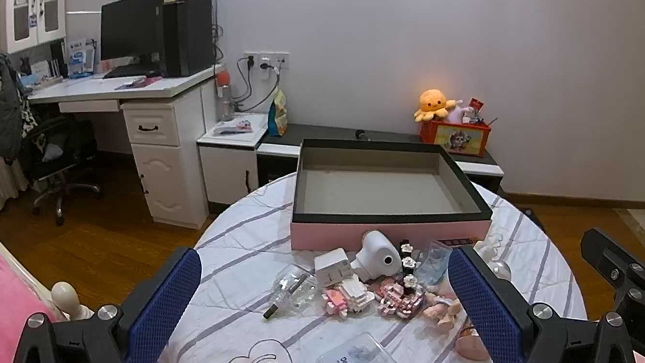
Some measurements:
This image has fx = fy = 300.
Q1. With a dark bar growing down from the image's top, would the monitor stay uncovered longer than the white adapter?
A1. No

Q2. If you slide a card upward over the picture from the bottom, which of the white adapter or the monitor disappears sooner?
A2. The white adapter

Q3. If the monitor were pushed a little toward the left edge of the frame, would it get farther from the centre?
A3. Yes

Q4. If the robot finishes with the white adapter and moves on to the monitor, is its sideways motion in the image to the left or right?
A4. Left

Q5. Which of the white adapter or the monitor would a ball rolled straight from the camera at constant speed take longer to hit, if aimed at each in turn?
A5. The monitor

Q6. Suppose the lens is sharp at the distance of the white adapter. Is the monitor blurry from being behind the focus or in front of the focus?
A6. Behind the focus

